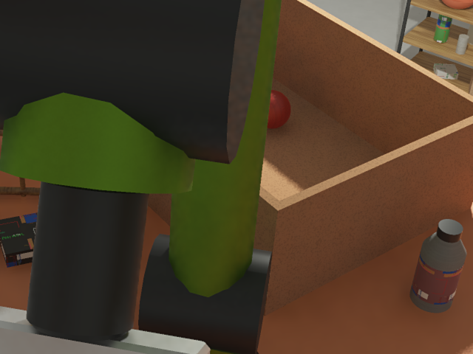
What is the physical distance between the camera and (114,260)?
37.1 cm

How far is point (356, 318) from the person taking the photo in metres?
1.106

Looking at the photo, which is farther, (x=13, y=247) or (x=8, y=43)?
(x=13, y=247)

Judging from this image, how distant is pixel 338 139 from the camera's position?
1.425 m

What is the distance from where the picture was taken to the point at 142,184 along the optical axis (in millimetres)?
352

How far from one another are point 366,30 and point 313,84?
235.9 cm

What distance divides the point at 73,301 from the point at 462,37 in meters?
3.069

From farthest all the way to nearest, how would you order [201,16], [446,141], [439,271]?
[446,141] → [439,271] → [201,16]

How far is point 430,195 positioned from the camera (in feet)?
3.961

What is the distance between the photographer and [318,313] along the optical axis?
110.9cm

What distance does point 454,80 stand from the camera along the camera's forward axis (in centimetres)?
343.8

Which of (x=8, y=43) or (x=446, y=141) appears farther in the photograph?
(x=446, y=141)

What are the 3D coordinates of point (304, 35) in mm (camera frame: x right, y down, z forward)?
(113, -238, 1465)

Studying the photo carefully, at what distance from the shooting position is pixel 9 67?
1.111ft

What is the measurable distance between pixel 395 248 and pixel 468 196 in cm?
15.2

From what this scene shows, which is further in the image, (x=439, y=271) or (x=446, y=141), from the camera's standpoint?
(x=446, y=141)

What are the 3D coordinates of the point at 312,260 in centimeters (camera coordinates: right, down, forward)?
(9.6, 10.5, 110.2)

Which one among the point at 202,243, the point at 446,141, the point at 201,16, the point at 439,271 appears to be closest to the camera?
the point at 201,16

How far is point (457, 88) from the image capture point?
1.250m

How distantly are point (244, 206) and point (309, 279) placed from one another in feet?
1.112

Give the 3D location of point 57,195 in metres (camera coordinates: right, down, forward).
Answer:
(-0.075, 0.008, 0.367)

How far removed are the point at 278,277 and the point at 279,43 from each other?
57.7 cm

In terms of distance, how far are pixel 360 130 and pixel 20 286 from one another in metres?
0.612
